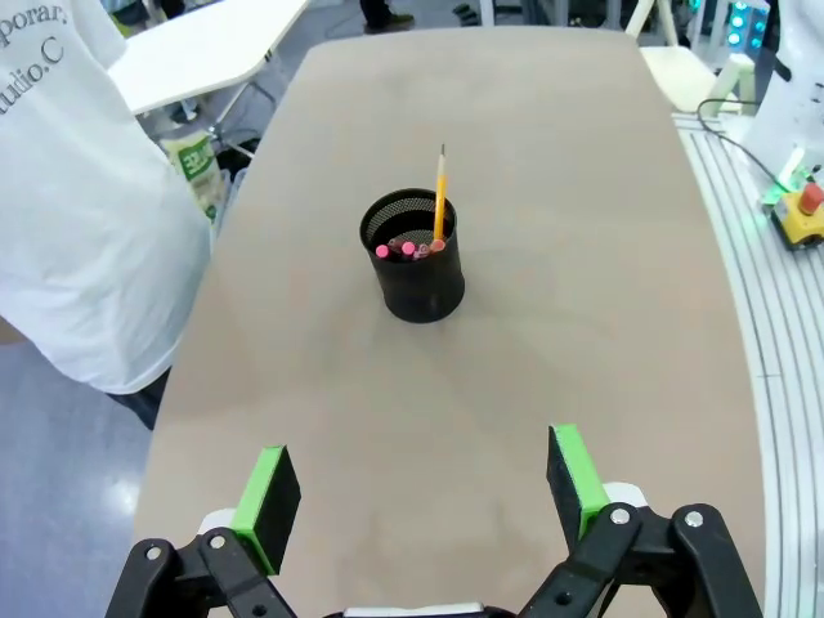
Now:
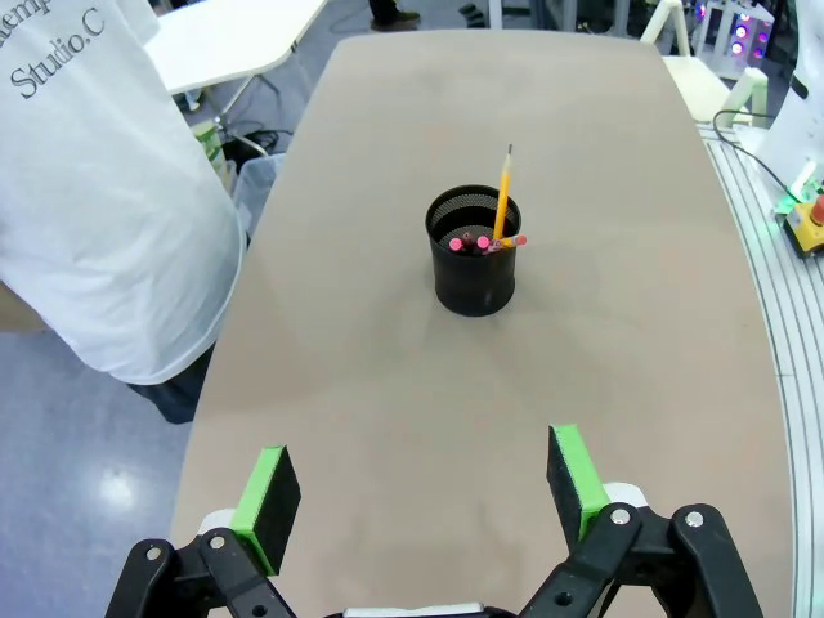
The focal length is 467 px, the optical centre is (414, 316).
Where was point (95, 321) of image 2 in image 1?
[68, 334]
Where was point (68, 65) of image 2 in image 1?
[28, 93]
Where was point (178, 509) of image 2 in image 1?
[140, 514]
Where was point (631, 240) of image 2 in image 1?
[593, 238]
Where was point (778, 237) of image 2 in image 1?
[765, 230]
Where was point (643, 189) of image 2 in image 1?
[608, 185]
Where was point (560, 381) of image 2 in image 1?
[509, 389]
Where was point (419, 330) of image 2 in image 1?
[367, 338]
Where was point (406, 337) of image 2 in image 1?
[354, 346]
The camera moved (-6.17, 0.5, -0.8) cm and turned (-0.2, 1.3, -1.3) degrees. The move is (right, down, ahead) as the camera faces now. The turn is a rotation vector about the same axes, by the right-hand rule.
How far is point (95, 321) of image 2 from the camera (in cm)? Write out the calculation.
In image 1: (68, 334)
Lens distortion: too large to triangulate
Depth by eye ≈ 46.6 cm
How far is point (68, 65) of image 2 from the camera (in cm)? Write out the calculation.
In image 1: (28, 93)
Lens distortion: too large to triangulate
Depth by eye ≈ 31.9 cm
